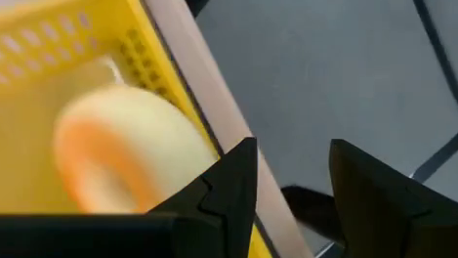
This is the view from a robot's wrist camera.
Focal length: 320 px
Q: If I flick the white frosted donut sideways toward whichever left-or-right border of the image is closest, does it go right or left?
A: left
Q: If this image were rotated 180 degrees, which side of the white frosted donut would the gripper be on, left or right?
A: left
